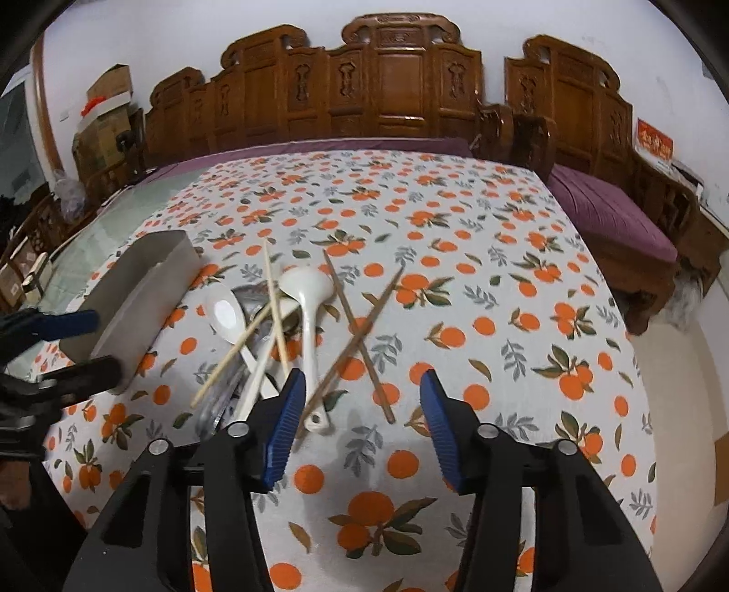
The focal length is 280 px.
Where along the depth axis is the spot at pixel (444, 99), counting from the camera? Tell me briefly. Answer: The spot at pixel (444, 99) is at a depth of 918 millimetres.
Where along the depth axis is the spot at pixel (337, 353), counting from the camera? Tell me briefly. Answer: The spot at pixel (337, 353) is at a depth of 226 millimetres.
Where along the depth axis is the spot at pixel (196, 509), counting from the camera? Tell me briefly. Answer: The spot at pixel (196, 509) is at a depth of 136 millimetres.
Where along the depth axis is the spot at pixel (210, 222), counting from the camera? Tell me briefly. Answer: The spot at pixel (210, 222) is at a depth of 405 millimetres.
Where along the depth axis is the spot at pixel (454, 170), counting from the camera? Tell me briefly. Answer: The spot at pixel (454, 170) is at a depth of 486 millimetres.
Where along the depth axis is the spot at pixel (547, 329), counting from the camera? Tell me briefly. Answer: The spot at pixel (547, 329) is at a depth of 225 millimetres.
